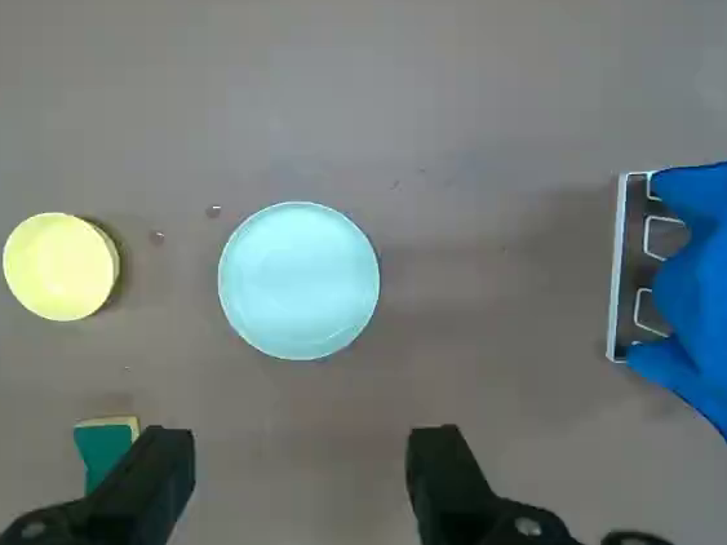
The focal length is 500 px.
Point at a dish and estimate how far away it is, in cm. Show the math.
Location: (60, 266)
Endpoints: (6, 240), (111, 292)
Apparent span = √((111 − 6)² + (292 − 240)²) = 117 px
Actual span ≈ 12.1 cm
Depth = focal length × actual span / apparent span = 500 × 12.1 / 117 = 51.7 cm
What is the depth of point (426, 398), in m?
0.618
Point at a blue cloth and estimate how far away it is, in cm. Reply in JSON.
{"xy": [701, 300], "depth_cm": 44.1}
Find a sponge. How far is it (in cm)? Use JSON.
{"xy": [106, 439], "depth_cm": 59.3}
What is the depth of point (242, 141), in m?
0.558
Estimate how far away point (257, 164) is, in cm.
56.3
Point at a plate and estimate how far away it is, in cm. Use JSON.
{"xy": [298, 279], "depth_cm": 58.4}
